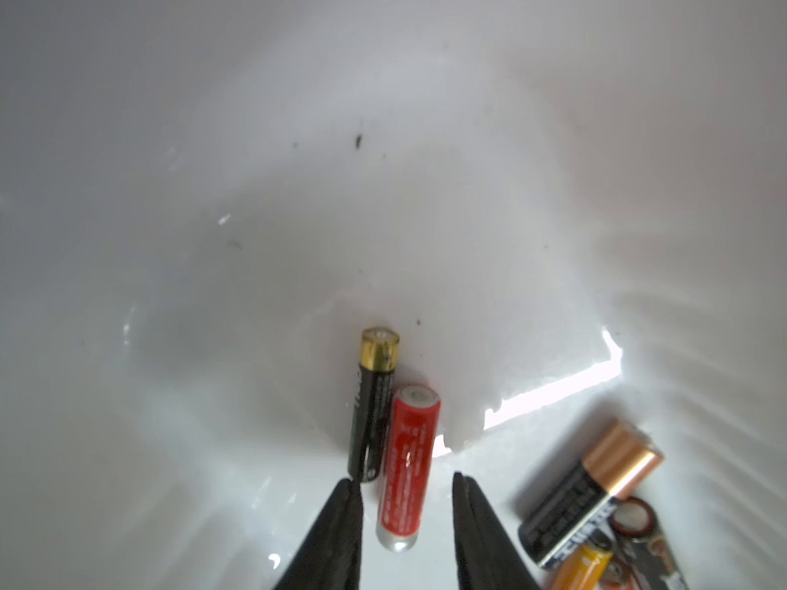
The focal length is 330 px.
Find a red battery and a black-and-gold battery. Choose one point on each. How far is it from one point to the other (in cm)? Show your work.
Red battery: at (408, 465), depth ~ 9.5 cm
Black-and-gold battery: at (371, 403), depth ~ 9.6 cm
Difference across the image ~ 2.0 cm
Depth difference = 9.6 - 9.5 = 0.1 cm
Distance = sqrt(difference across the image**2 + depth difference**2) = sqrt(2.0**2 + 0.1**2) = 2.0 cm
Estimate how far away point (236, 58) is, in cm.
7.5
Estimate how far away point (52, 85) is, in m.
0.080
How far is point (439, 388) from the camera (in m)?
0.101
